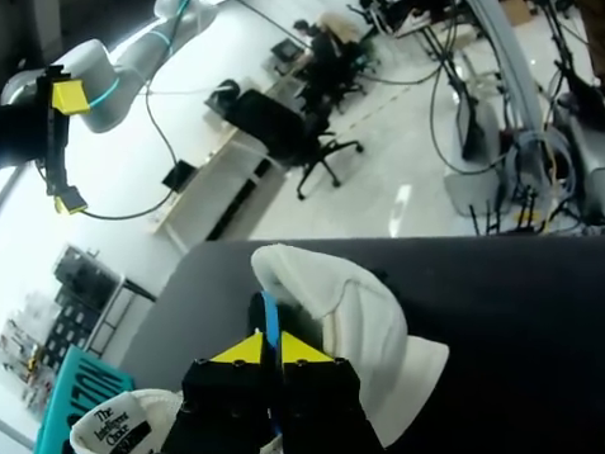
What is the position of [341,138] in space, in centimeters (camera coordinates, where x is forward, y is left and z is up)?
(244.7, -38.6, 83.7)

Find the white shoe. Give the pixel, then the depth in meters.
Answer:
[362, 315], 0.111 meters

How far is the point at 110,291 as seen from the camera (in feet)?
6.392

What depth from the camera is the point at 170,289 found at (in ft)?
2.047

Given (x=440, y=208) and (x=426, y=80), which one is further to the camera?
(x=426, y=80)

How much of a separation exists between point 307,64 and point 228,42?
1.170 meters

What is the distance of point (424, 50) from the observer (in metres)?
2.502

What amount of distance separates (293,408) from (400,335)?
0.076 metres

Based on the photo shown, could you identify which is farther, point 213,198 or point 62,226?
point 213,198

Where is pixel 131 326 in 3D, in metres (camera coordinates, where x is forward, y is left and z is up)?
(2.283, 1.796, -1.066)

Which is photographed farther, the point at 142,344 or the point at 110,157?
the point at 110,157

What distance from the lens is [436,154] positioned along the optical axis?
1.397m

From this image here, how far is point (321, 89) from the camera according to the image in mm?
3124

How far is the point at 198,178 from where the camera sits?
2.332m

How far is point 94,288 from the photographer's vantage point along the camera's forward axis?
185.7 cm

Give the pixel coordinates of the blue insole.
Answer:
(270,304)

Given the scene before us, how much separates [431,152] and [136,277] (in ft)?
9.188

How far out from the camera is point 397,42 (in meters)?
3.460

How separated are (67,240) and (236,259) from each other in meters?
2.598
